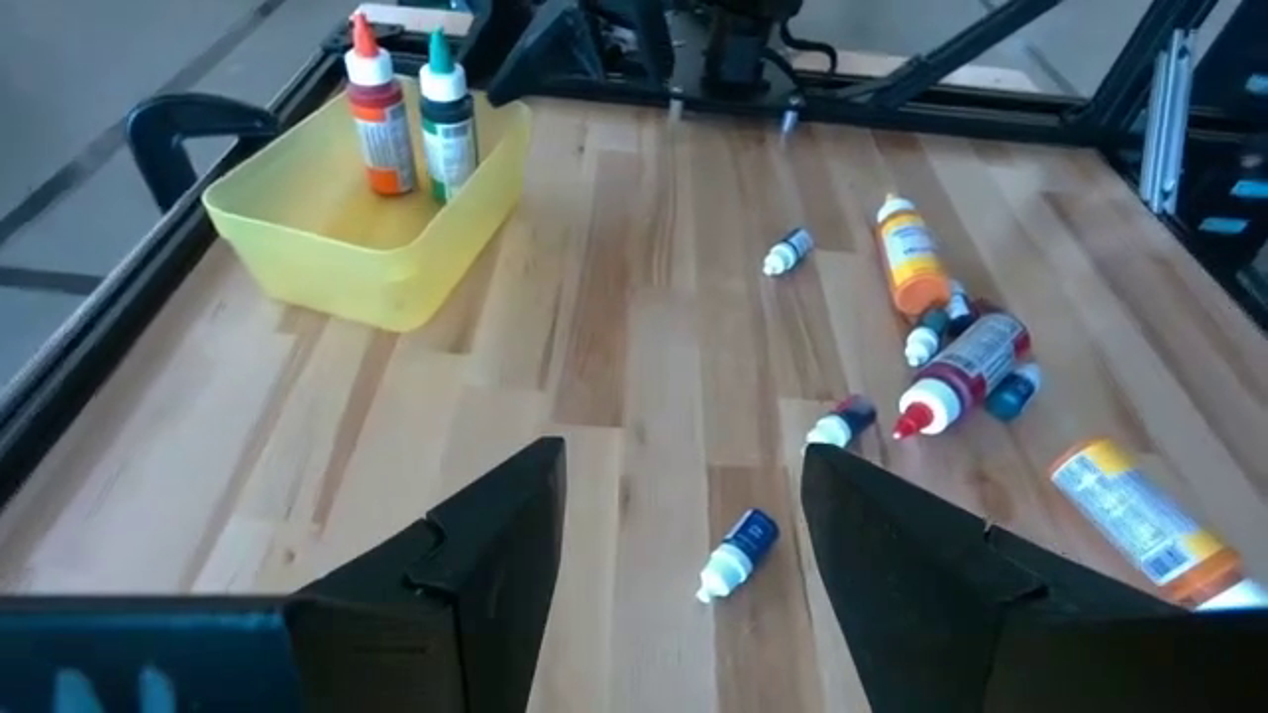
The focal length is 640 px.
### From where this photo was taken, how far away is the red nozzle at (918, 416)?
approx. 34.6 centimetres

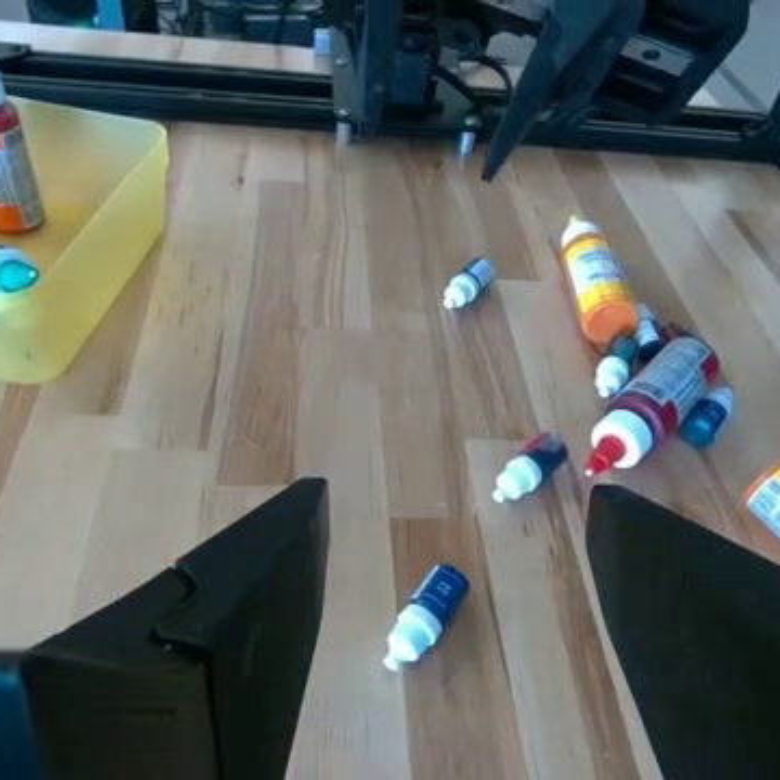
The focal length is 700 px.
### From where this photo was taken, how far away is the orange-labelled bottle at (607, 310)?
approx. 43.6 centimetres

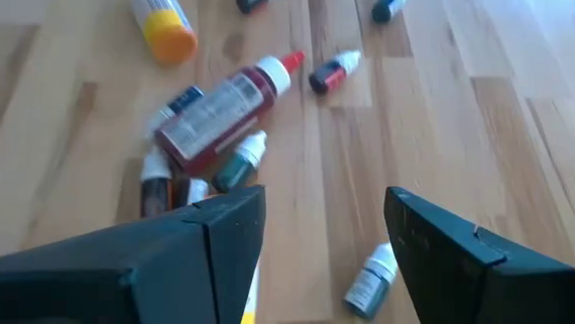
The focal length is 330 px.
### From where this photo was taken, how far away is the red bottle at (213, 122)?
approx. 20.3 centimetres

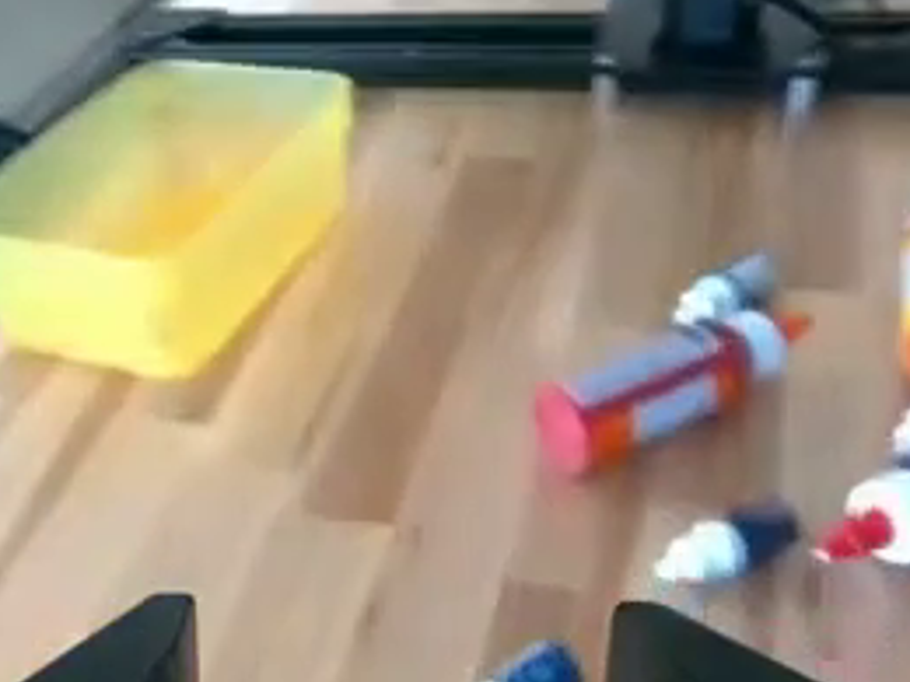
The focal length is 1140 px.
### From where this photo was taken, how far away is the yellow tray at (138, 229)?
approx. 61.4 centimetres

